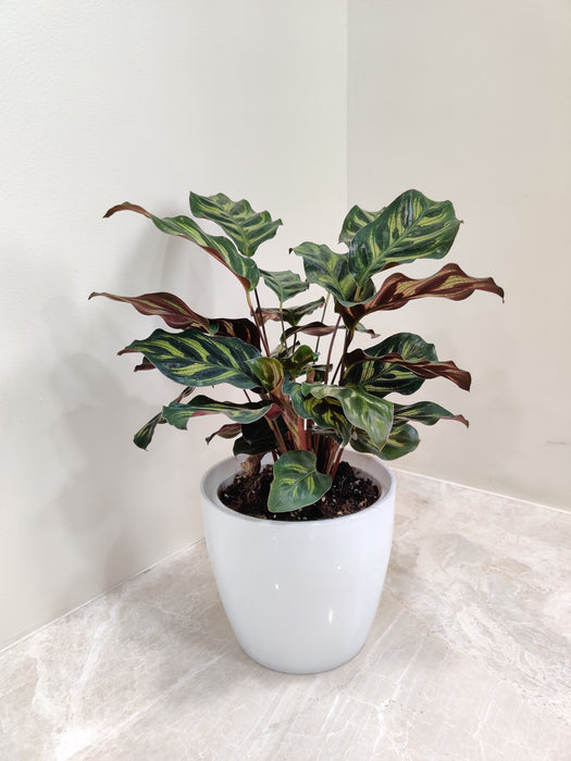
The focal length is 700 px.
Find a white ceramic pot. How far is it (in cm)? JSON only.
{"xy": [299, 574], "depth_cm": 52.1}
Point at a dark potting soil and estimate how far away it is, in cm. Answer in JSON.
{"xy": [326, 507], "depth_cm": 56.3}
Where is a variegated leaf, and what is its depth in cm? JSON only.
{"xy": [418, 290], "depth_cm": 53.2}
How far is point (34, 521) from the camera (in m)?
0.602
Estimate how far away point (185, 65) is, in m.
0.657
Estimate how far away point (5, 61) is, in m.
0.535
